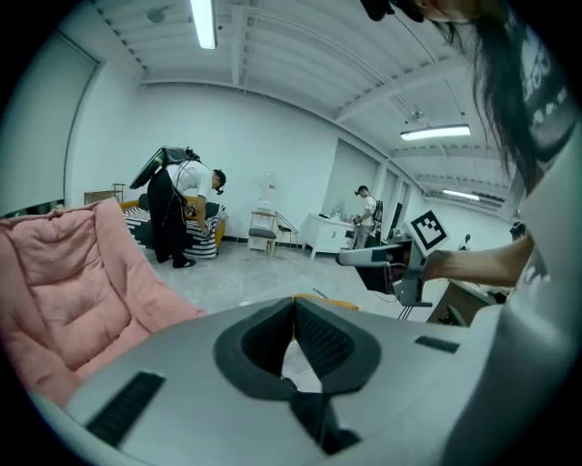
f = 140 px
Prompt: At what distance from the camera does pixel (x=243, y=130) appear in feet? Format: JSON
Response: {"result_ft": 6.2}

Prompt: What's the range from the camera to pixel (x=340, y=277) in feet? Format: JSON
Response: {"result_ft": 6.5}

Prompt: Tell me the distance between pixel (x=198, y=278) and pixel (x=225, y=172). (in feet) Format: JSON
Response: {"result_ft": 5.4}

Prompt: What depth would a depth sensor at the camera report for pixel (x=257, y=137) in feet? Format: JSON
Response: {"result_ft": 6.6}

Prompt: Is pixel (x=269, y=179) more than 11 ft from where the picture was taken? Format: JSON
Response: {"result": false}

